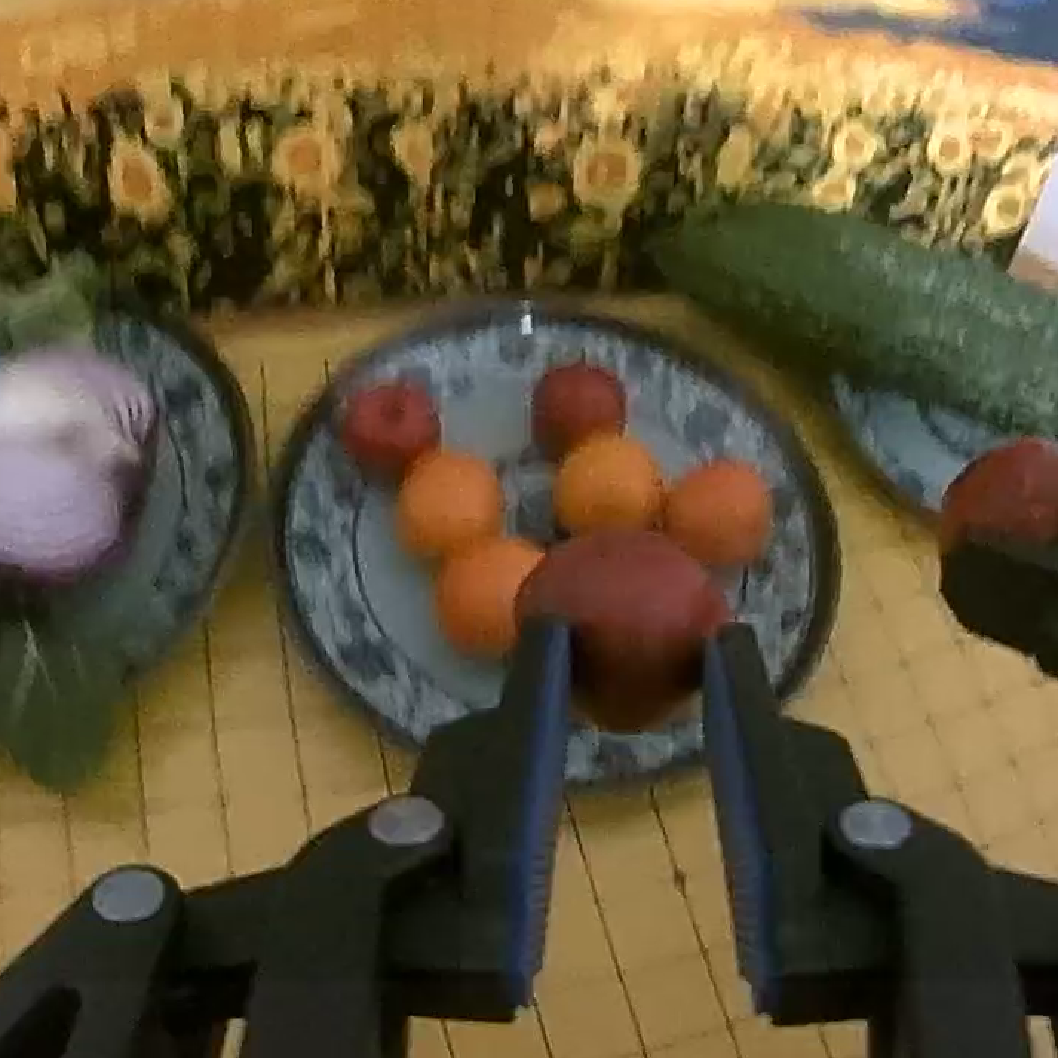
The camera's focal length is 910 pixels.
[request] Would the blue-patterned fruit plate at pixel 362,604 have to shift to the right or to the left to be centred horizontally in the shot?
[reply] right
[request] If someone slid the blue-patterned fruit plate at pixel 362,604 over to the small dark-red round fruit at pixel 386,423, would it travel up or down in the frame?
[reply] up
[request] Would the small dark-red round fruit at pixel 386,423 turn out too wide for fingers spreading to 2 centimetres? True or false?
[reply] true
